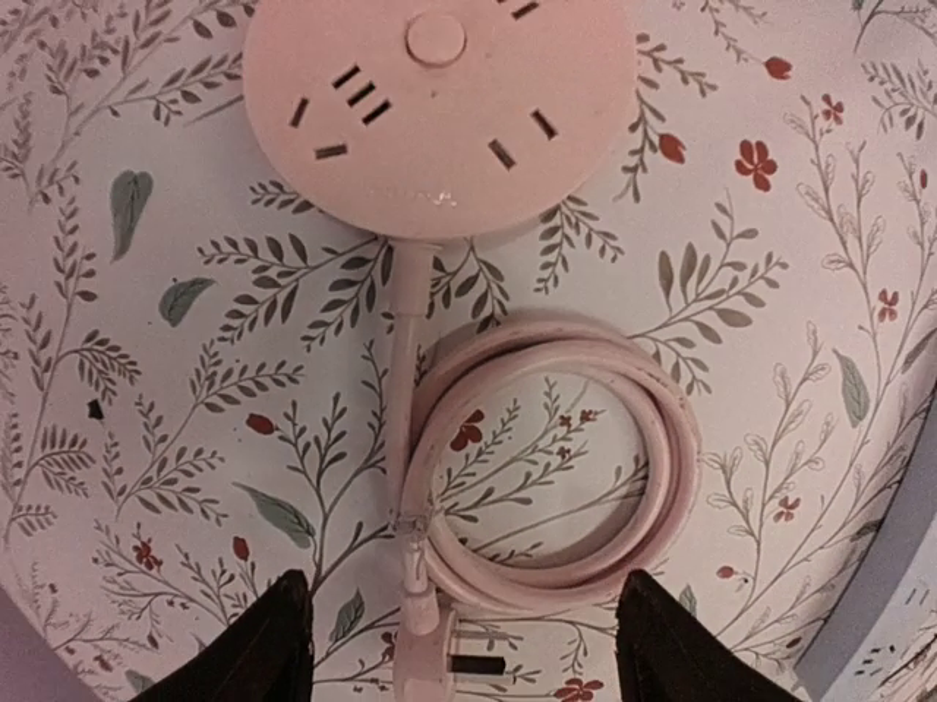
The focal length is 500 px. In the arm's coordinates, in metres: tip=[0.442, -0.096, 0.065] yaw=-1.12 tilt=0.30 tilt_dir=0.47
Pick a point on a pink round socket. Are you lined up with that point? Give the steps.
Pink round socket: pixel (444, 123)
Where the gripper would land: (466, 486)
Gap right in the picture ≈ -0.005 m
Gap up in the picture ≈ 0.100 m
Picture right, in the arm's axes = (cos(yaw), sin(yaw)) = (cos(-1.12), sin(-1.12)) = (0.436, -0.900)
Picture up, in the arm's axes = (-sin(yaw), cos(yaw)) = (0.900, 0.436)
Move = gap right · picture right + gap up · picture up = -0.005 · (0.436, -0.900) + 0.100 · (0.900, 0.436) = (0.088, 0.048) m
Target = tip + move = (0.442, -0.096) + (0.088, 0.048) = (0.530, -0.048) m
Length of the move = √(0.088² + 0.048²) = 0.100 m
Lined up (within 0.02 m)? 0.100 ≥ 0.02, so no
